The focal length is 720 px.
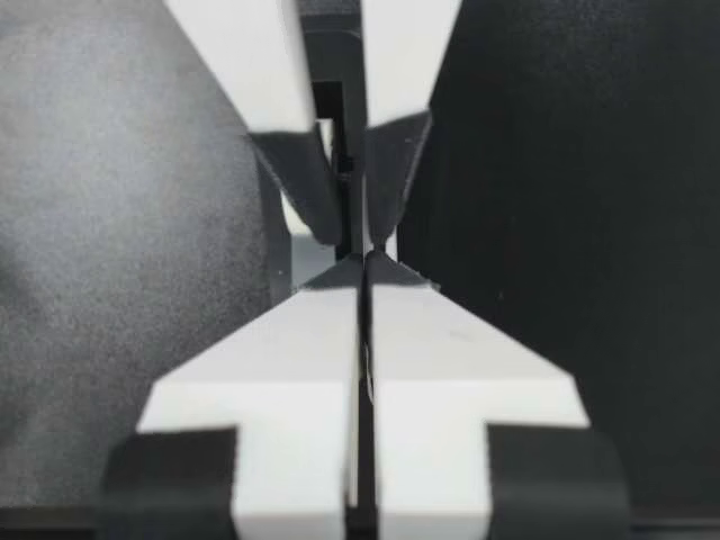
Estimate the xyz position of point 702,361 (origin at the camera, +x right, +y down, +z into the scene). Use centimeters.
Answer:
(16.6, 3.9, 34.4)

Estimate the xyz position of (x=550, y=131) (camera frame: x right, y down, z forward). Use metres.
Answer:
(0.091, -0.070, 0.334)

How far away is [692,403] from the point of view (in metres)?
0.347

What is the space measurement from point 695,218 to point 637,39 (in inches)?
3.41

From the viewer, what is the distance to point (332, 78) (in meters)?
0.298

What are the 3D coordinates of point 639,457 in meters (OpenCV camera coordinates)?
(0.140, 0.088, 0.354)

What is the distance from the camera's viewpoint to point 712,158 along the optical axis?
0.329 m

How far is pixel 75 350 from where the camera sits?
0.377 metres

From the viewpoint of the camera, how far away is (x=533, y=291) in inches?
13.66

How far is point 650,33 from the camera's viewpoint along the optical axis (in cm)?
32.3

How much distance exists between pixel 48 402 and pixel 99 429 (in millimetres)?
31

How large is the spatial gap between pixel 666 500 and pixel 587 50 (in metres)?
0.223

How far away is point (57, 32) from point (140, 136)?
0.065 meters

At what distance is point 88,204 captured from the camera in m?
0.364

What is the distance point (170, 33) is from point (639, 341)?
0.271 m

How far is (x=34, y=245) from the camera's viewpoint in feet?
1.215

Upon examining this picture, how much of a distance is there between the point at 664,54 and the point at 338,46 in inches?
5.89

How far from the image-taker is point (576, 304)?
0.346 m
